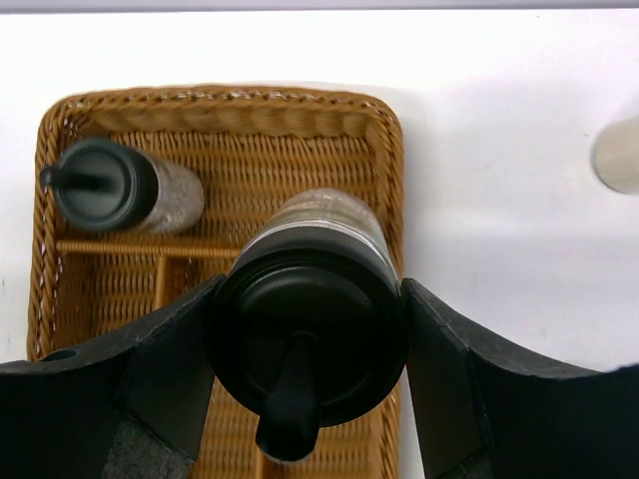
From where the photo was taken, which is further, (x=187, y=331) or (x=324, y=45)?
(x=324, y=45)

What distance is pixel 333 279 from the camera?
109mm

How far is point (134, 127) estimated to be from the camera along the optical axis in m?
0.347

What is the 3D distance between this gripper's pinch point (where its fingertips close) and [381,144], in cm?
19.1

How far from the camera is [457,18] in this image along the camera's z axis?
14.15 inches

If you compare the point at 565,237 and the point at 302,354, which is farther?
the point at 565,237

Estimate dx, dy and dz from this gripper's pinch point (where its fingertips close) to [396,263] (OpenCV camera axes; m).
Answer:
(0.057, 0.001, 0.146)

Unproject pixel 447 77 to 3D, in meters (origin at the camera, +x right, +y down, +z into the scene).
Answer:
(0.110, -0.147, 0.358)

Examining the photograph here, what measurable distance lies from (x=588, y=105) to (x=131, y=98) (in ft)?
1.301

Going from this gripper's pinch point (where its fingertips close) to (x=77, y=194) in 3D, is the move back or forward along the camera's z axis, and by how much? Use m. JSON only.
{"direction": "forward", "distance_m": 0.098}

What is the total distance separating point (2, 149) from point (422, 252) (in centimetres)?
41.0

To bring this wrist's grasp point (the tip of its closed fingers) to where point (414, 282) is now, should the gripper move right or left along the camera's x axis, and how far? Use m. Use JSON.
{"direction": "right", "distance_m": 0.036}

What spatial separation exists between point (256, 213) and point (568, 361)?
310mm

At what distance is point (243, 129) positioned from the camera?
344 mm

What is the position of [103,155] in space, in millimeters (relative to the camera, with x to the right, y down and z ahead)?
(-141, -52, 244)

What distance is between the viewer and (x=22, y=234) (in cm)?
36.9

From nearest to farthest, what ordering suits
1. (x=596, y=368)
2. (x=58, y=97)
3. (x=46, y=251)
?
1. (x=46, y=251)
2. (x=596, y=368)
3. (x=58, y=97)

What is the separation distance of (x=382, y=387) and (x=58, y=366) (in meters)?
0.085

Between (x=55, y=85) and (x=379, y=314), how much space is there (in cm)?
41.3

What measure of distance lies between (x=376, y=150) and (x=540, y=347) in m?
0.229

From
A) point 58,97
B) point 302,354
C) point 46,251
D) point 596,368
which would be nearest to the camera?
point 302,354

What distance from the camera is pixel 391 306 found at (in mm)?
114

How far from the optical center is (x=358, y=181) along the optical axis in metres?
0.350

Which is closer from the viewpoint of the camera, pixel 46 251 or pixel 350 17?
pixel 46 251

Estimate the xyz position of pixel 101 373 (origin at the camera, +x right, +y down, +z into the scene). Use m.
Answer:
(-0.038, 0.023, 0.066)

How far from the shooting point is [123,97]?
12.13 inches

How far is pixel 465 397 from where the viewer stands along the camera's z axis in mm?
75
